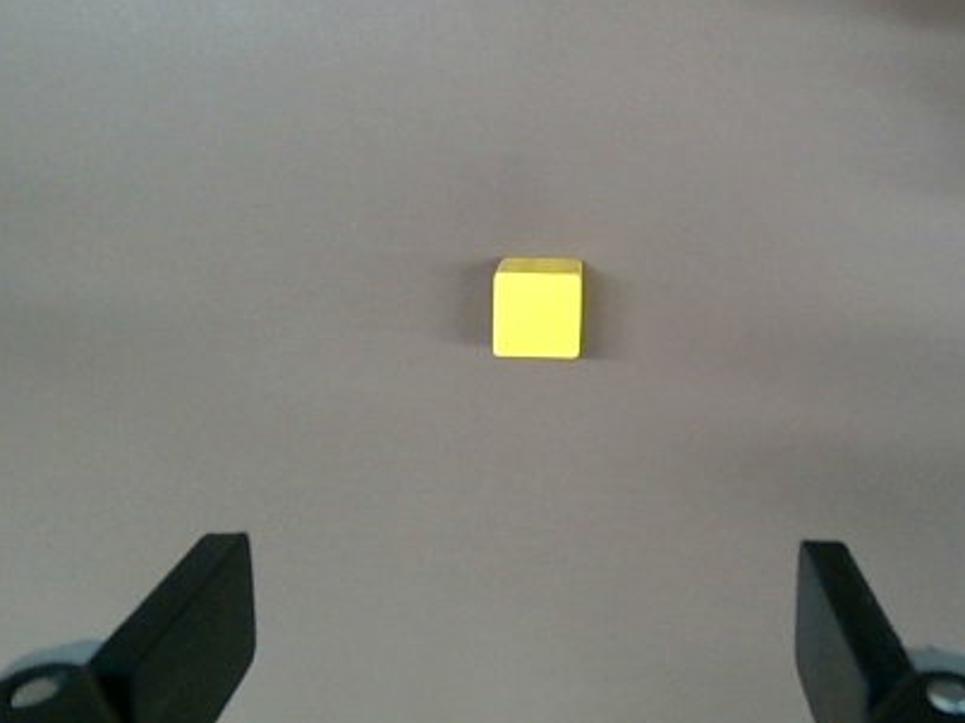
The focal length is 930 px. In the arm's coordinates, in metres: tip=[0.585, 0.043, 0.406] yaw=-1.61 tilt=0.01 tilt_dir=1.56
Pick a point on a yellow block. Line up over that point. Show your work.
Yellow block: at (537, 293)
Going straight down, the gripper lands at: (578, 246)
Offset right in the image ~ -0.022 m
Offset up in the image ~ -0.019 m
Image right, in the arm's axes = (cos(yaw), sin(yaw)) = (cos(-1.61), sin(-1.61)) = (-0.039, -0.999)
Image up, in the arm's axes = (-sin(yaw), cos(yaw)) = (0.999, -0.039)
Move = offset right * image right + offset up * image up = -0.022 * (-0.039, -0.999) + (-0.019) * (0.999, -0.039) = (-0.018, 0.023) m
Goal = tip + move = (0.585, 0.043) + (-0.018, 0.023) = (0.567, 0.066) m
Distance to move = sqrt((-0.018)**2 + 0.023**2) = 0.029 m
Already lined up (within 0.02 m)? 0.029 >= 0.02, so no
